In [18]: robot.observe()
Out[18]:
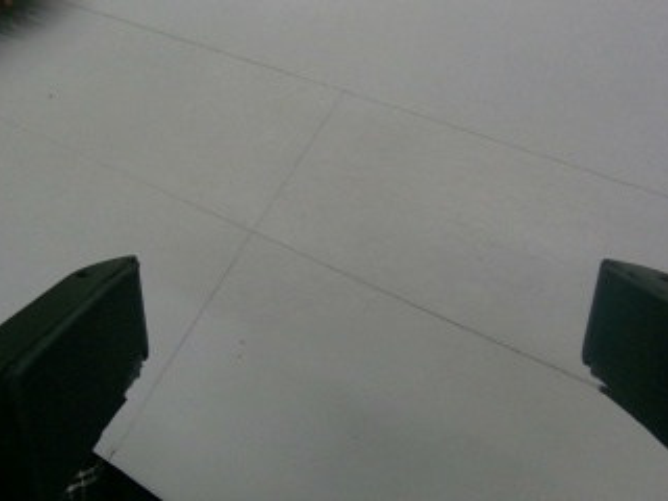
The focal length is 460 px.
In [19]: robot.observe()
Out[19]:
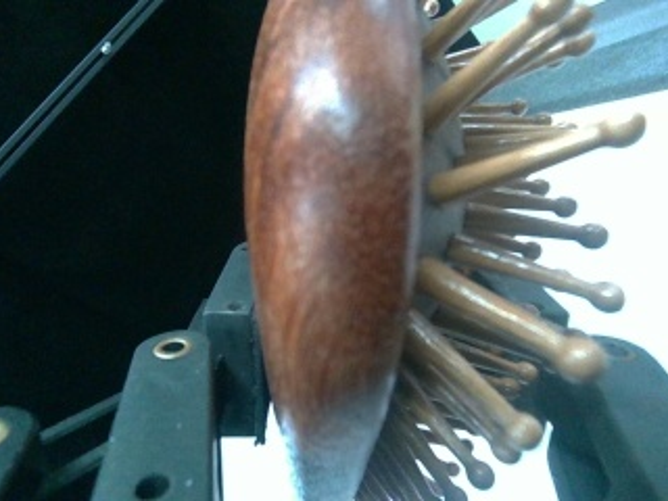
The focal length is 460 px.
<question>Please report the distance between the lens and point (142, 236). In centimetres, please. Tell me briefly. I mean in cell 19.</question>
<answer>In camera coordinates, point (142, 236) has a depth of 117.9 cm.</answer>
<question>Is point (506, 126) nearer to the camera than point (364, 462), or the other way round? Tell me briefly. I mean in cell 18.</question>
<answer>Depth-wise, of point (364, 462) and point (506, 126), the nearer is point (364, 462).</answer>
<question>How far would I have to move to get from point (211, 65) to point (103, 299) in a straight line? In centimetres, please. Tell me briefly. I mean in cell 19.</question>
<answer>Point (211, 65) and point (103, 299) are 68.5 cm apart.</answer>
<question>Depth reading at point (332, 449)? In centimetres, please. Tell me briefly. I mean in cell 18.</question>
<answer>The image puts point (332, 449) at a depth of 16.9 cm.</answer>
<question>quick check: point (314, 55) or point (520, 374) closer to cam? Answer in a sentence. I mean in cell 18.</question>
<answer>Between point (314, 55) and point (520, 374), the one closer to the camera is point (520, 374).</answer>
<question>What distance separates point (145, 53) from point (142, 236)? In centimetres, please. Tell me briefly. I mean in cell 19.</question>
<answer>Between point (145, 53) and point (142, 236), the distance is 46.1 cm.</answer>
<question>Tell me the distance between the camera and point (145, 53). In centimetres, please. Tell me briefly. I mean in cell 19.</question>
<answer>The distance between the lens and point (145, 53) is 110.6 cm.</answer>
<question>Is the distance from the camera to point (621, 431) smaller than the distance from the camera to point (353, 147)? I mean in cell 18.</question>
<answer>yep</answer>
